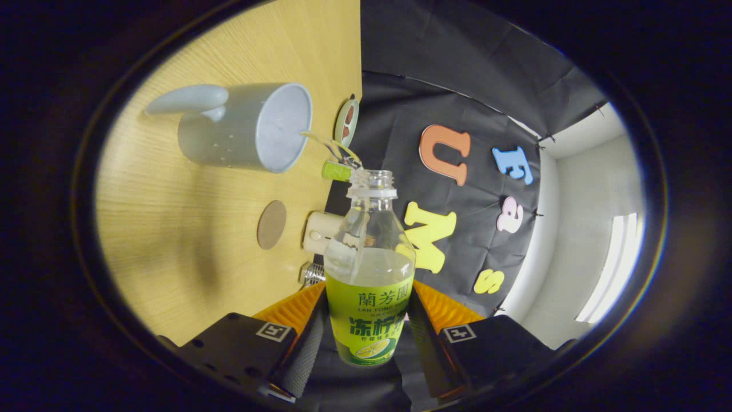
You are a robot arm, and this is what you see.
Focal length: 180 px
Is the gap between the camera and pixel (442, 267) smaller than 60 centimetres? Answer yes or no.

No

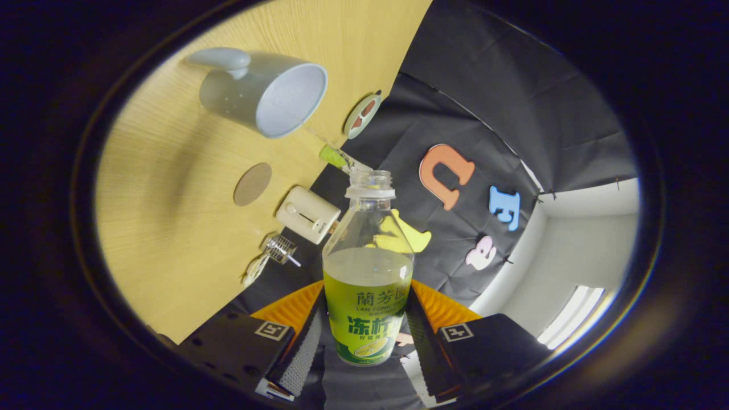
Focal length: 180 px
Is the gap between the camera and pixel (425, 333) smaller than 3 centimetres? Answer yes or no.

No

